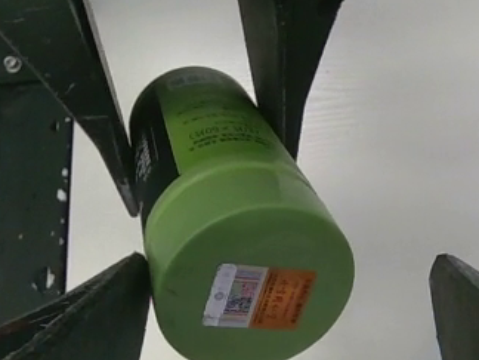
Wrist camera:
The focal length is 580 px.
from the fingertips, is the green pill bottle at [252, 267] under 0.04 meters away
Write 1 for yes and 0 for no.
1

